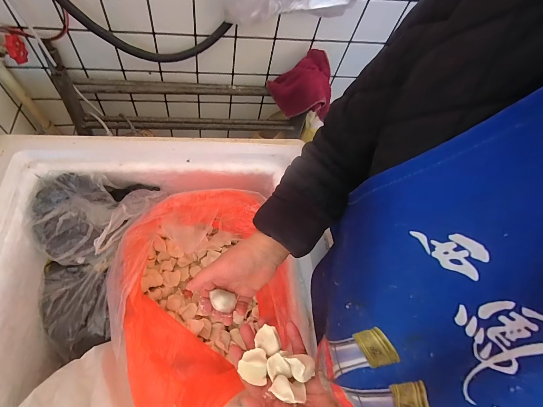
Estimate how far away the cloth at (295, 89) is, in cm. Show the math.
Edges: (320, 49), (320, 119)
Real span ≈ 17.7 cm
Apparent span = 119 - 49 = 70 px
Focal length ≈ 270 px
Depth = focal length * real span / apparent span = 270 * 17.7 / 70 = 68.3 cm
